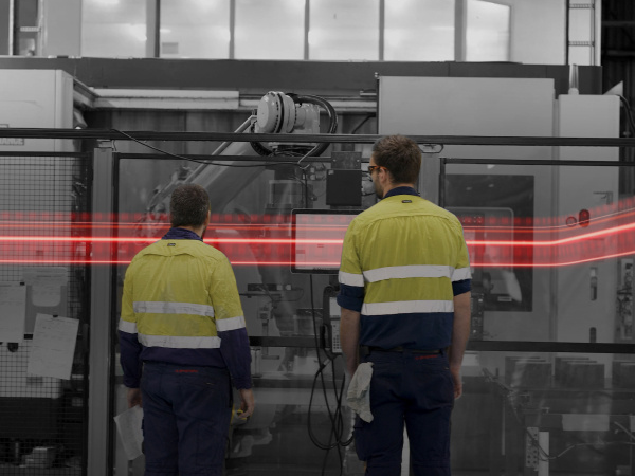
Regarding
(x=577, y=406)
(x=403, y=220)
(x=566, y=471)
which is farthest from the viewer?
(x=566, y=471)

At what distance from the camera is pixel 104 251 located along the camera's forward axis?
3870mm

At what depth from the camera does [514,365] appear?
17.5 feet

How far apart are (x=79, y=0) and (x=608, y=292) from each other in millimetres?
10593

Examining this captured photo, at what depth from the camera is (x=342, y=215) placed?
13.0ft

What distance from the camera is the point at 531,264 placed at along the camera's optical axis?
4.86 m

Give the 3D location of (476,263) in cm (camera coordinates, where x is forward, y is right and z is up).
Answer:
(434, 88, -14)

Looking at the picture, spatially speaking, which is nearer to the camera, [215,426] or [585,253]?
[215,426]

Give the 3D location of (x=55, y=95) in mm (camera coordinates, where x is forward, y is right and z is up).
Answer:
(5748, -1954, 1062)

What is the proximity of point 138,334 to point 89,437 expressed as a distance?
2.54 feet

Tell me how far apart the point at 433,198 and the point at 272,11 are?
33.9ft

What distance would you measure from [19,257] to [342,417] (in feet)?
6.30

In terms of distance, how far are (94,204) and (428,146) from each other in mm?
1701

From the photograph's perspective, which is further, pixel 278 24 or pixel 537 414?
pixel 278 24

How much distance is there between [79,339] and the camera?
3951mm

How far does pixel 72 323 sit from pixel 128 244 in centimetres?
48

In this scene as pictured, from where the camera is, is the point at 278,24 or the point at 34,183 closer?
the point at 34,183

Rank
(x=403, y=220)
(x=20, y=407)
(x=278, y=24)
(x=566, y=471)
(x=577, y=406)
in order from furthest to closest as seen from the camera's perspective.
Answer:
1. (x=278, y=24)
2. (x=566, y=471)
3. (x=577, y=406)
4. (x=20, y=407)
5. (x=403, y=220)

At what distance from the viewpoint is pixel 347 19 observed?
13.6m

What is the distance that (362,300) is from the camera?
314 centimetres

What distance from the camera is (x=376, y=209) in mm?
3136

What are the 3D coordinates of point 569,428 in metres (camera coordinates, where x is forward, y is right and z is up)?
(4.37, 1.40, -1.06)

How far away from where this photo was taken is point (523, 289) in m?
6.04
